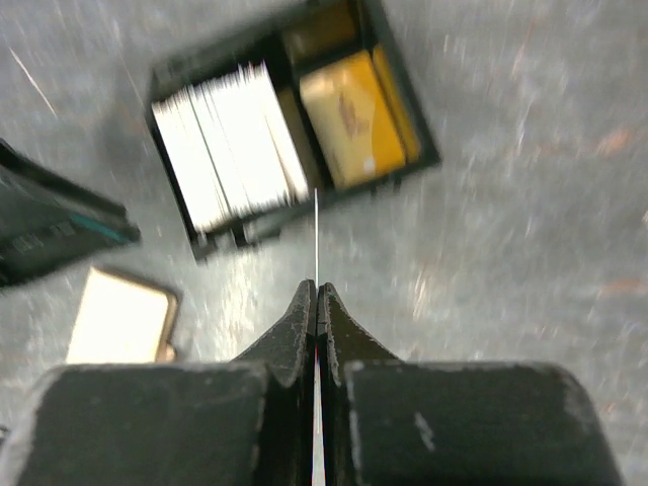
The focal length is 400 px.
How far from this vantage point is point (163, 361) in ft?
1.061

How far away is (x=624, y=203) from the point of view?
0.273 metres

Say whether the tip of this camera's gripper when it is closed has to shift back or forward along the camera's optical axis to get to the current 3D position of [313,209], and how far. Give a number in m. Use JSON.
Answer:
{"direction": "forward", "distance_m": 0.095}

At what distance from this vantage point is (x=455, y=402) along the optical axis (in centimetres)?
3.2

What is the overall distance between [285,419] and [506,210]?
27.9cm

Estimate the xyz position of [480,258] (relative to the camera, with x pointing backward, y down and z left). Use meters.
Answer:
(-0.290, 0.010, -0.116)

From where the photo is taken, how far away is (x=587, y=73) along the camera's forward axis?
0.894 feet

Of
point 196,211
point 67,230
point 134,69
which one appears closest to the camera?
point 67,230

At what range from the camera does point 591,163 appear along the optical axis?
27.5 cm

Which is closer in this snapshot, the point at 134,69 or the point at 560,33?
the point at 560,33

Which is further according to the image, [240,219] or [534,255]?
[534,255]

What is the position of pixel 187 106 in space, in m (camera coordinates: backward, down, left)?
(-0.261, -0.091, 0.089)

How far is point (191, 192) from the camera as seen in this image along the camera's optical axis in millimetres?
263

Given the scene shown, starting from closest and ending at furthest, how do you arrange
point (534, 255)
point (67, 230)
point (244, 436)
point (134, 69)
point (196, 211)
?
point (244, 436) < point (67, 230) < point (196, 211) < point (534, 255) < point (134, 69)

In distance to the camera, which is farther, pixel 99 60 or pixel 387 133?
pixel 99 60

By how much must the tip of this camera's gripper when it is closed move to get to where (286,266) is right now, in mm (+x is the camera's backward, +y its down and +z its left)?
(-164, 0, 26)

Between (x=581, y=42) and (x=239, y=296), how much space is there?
0.310m

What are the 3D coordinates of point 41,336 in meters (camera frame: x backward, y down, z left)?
(-0.353, 0.083, 0.253)

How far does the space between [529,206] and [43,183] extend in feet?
1.088

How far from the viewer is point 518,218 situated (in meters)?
0.284

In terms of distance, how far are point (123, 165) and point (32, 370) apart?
0.206 meters

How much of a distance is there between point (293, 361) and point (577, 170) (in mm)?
282

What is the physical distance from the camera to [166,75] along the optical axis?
247 mm

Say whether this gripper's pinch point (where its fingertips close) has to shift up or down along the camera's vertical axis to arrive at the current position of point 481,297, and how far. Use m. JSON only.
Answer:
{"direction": "down", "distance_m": 0.021}

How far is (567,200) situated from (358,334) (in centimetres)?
25.2

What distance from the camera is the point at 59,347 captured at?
35.1cm

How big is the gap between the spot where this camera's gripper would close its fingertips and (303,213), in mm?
103
